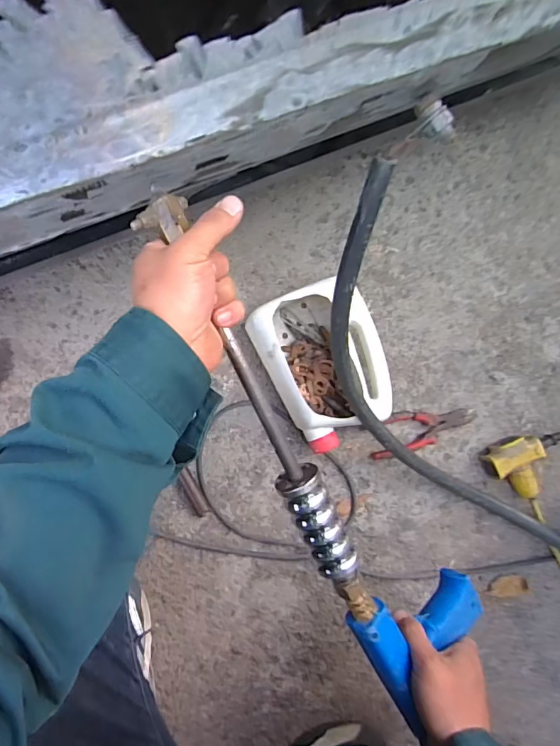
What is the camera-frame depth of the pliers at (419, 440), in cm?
71.5
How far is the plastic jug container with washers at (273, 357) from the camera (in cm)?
69.2
